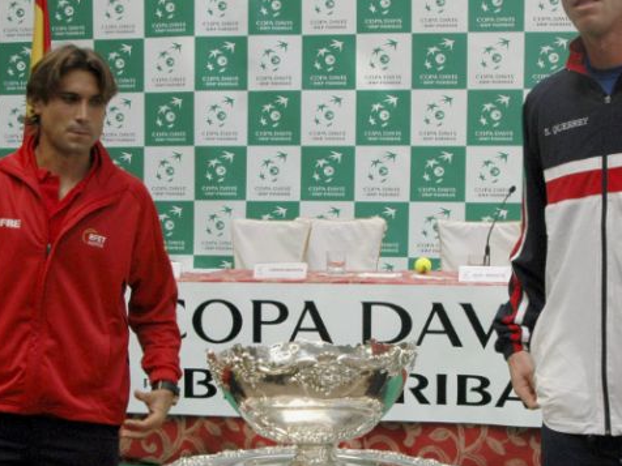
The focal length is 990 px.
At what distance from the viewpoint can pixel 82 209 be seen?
181cm

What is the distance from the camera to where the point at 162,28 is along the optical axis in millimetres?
6113

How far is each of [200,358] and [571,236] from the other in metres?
2.30

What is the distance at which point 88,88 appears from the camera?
184cm

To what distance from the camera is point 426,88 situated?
5819mm

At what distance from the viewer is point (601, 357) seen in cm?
153

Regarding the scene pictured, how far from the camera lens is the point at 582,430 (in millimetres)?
1533

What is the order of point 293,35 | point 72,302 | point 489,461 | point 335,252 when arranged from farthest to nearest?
point 293,35 → point 335,252 → point 489,461 → point 72,302

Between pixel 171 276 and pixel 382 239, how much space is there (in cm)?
341

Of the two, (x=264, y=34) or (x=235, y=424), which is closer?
(x=235, y=424)

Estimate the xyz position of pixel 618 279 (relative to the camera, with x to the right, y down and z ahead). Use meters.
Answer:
(0.48, 0.07, 1.52)

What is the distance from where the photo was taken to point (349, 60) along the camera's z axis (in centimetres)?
591

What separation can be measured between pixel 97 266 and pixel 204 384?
193cm

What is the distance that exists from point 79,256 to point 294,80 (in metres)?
4.28

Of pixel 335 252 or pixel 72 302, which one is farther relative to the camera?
pixel 335 252

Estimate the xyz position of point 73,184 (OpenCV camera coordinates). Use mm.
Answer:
(-443, -91, 1870)

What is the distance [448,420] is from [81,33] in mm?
3845

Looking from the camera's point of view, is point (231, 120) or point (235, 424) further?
point (231, 120)

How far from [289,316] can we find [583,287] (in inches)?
84.6

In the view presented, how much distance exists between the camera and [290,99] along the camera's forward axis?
597cm

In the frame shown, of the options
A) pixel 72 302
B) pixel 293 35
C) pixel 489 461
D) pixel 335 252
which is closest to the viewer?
pixel 72 302

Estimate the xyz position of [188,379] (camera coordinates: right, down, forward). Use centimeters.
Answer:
(-45, 54, 369)

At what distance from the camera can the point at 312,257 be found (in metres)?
5.19
